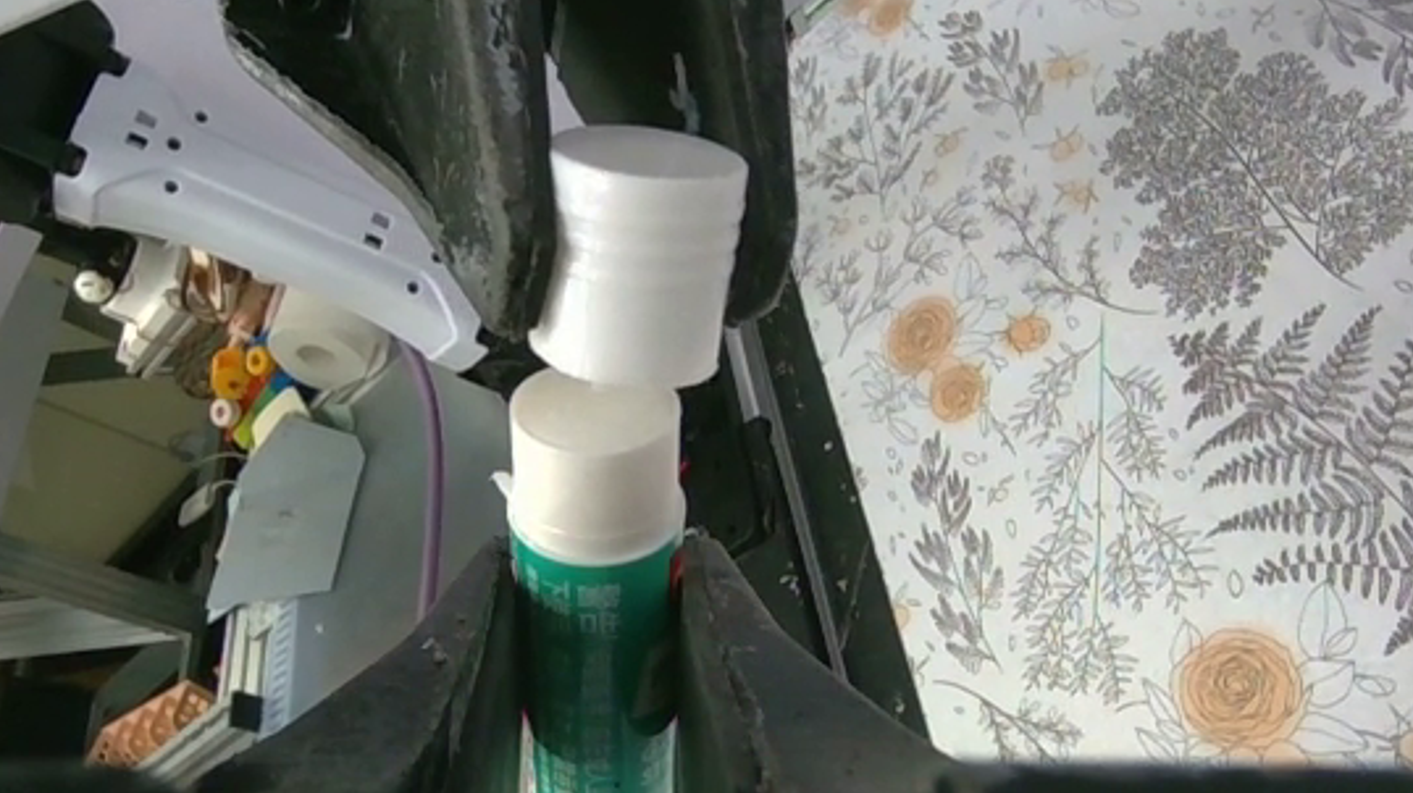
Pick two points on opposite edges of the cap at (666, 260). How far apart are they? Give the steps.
Physical span ≈ 1.7 cm
Edge pixels: (561, 248), (733, 269)
Apparent span = √((733 - 561)² + (269 - 248)²) = 173 px
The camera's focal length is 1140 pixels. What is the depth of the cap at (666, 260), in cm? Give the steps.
Depth = focal length × physical span / apparent span = 1140 × 1.7 / 173 = 11.2 cm
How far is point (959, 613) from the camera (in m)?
0.462
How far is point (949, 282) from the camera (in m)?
0.536
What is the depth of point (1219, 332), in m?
0.425
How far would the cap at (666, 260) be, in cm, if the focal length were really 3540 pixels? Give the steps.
Depth = focal length × physical span / apparent span = 3540 × 1.7 / 173 = 34.8 cm
